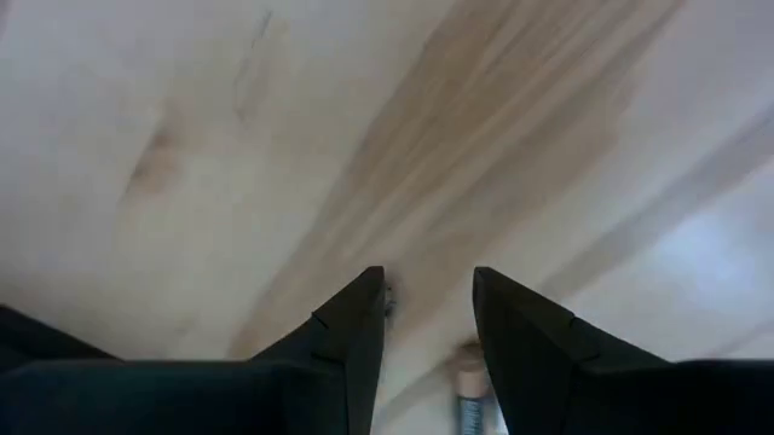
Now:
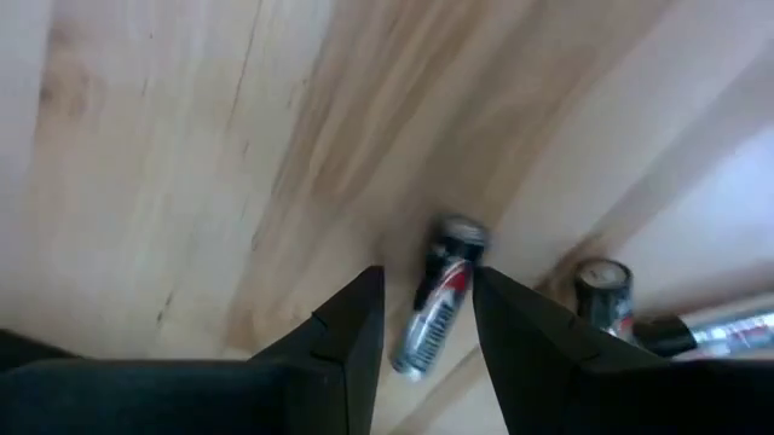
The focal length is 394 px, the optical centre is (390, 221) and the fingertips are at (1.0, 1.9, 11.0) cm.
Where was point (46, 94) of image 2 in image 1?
[139, 172]
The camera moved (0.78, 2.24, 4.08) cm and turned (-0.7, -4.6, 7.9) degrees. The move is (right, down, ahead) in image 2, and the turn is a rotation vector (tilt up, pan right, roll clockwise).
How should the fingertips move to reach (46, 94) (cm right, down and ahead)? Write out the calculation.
Match in image 1: (139, 172)
Lens distortion: small
Without the rotation = (139, 172) rotated by (0.7, 4.6, -7.9) degrees = (177, 201)
Disparity in x = 177 - 46 = 131 px
Pixels from centre = 177 - 390 = -213 px
Depth = (focal length * move right - pixels from centre * move ahead) / disparity = (394 * 0.78 - (-213) * 4.08) / 131 = (307.32 - (-869.04)) / 131 = 1176.36 / 131 = 9.0 cm
Right of the camera ≈ -8.0 cm
Down from the camera ≈ -3.0 cm
From the fingertips = (right, down, depth) - fingertips = (-8.0, -3.0, 9.0) - (1.0, 1.9, 11.0) = (-9.0, -4.9, -2.0) cm
Would closing now pinch that exact spot? no
